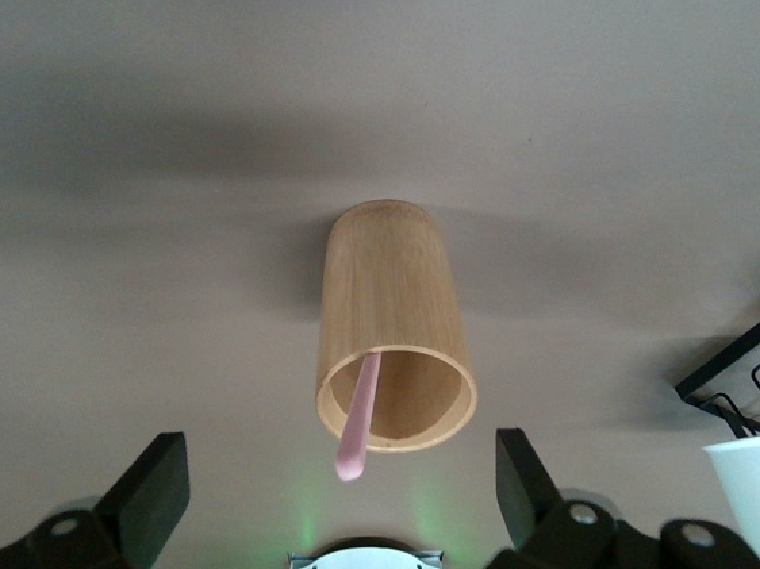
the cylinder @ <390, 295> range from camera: 26.6 cm
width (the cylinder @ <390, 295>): 7.3 cm
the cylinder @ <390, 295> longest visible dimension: 14.8 cm
